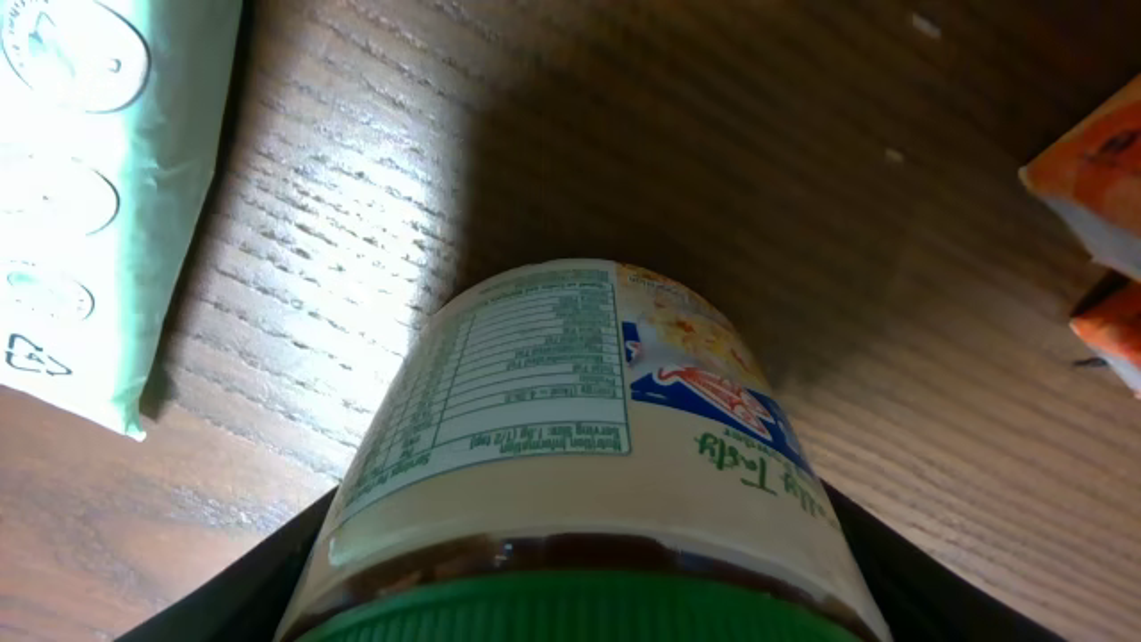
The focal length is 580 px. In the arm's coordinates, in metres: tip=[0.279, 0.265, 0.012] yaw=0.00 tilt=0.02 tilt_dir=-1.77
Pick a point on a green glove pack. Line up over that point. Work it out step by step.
Green glove pack: at (116, 65)
Going straight down, the gripper lands at: (565, 437)
Error right in the image ~ -0.045 m
Error up in the image ~ 0.071 m
Image right, in the arm's axes = (cos(yaw), sin(yaw)) = (cos(0.00), sin(0.00)) = (1.000, 0.000)
Image up, in the arm's axes = (-sin(yaw), cos(yaw)) = (0.000, 1.000)
Move = error right * image right + error up * image up = -0.045 * (1.000, 0.000) + 0.071 * (0.000, 1.000) = (-0.045, 0.071) m
Target = tip + move = (0.279, 0.265) + (-0.045, 0.071) = (0.234, 0.336) m
Distance to move = sqrt((-0.045)**2 + 0.071**2) = 0.084 m
Lined up before moving (within 0.02 m)? 0.084 >= 0.02, so no
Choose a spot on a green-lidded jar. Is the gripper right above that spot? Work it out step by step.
Green-lidded jar: at (580, 500)
Going straight down, the gripper lands at: (565, 437)
Error right in the image ~ 0.002 m
Error up in the image ~ 0.033 m, ignoring height (the point only appears below the landing spot because of the viewpoint)
Image right, in the arm's axes = (cos(yaw), sin(yaw)) = (cos(0.00), sin(0.00)) = (1.000, 0.000)
Image up, in the arm's axes = (-sin(yaw), cos(yaw)) = (0.000, 1.000)
Move = error right * image right + error up * image up = 0.002 * (1.000, 0.000) + 0.033 * (0.000, 1.000) = (0.002, 0.033) m
Target = tip + move = (0.279, 0.265) + (0.002, 0.033) = (0.281, 0.298) m
Distance to move = sqrt(0.002**2 + 0.033**2) = 0.033 m
Lined up (within 0.02 m)? 0.033 >= 0.02, so no
